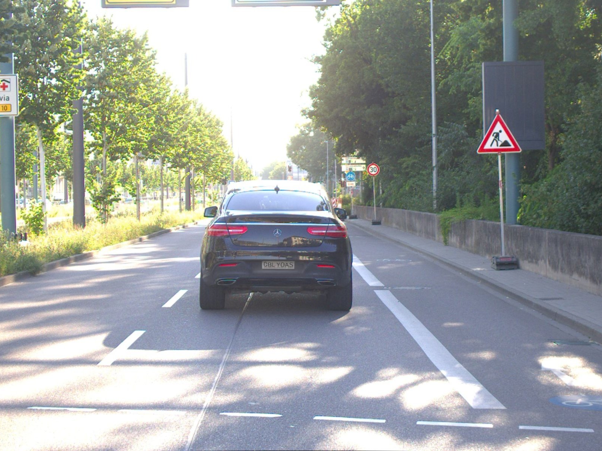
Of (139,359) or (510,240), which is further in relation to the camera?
(510,240)

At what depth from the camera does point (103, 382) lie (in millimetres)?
10933

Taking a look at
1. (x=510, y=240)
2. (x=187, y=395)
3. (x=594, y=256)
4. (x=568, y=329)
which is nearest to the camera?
(x=187, y=395)

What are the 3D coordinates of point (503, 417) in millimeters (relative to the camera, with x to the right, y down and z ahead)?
(1466, 1386, 9360)

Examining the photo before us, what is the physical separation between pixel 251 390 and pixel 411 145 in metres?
47.3

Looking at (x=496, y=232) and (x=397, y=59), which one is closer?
(x=496, y=232)

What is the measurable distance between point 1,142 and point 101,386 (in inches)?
2532

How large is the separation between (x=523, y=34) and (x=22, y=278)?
12435mm

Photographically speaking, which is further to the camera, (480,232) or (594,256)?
(480,232)

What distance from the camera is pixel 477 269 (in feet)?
82.5

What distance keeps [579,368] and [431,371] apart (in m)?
1.45

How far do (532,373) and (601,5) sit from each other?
10517 millimetres

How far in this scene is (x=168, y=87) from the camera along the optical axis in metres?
52.4

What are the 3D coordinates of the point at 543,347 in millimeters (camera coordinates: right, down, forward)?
(2591, 1290, 13784)

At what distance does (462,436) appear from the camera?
8.57 m

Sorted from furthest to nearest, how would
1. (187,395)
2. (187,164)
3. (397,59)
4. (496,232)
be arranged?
(187,164)
(397,59)
(496,232)
(187,395)

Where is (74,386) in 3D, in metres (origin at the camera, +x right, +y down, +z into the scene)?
(-1.87, 1.32, 10.65)

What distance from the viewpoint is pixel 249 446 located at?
809 centimetres

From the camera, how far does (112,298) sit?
1913 cm

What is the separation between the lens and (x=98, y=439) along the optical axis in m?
8.23

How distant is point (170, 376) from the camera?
1116cm

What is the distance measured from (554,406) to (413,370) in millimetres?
2181

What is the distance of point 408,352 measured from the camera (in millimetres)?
13139
